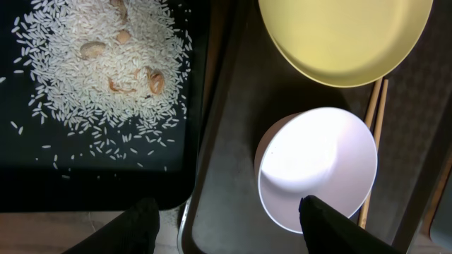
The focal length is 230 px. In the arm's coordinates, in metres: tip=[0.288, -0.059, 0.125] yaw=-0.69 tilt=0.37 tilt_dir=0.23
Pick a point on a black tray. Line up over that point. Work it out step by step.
Black tray: at (109, 183)
Spot straight below the gripper: (198, 147)
Offset right in the image ≈ -0.079 m
Offset up in the image ≈ -0.036 m
Image right, in the arm's axes = (cos(yaw), sin(yaw)) = (cos(-0.69), sin(-0.69)) = (0.771, -0.637)
Image up, in the arm's axes = (-sin(yaw), cos(yaw)) = (0.637, 0.771)
Move = offset right * image right + offset up * image up = -0.079 * (0.771, -0.637) + (-0.036) * (0.637, 0.771) = (-0.084, 0.023) m
New position = tip + move = (0.288, -0.059) + (-0.084, 0.023) = (0.204, -0.036) m
Distance to move = sqrt((-0.084)^2 + 0.023^2) = 0.087 m
Lined up before the move (within 0.02 m)? 0.087 >= 0.02, so no
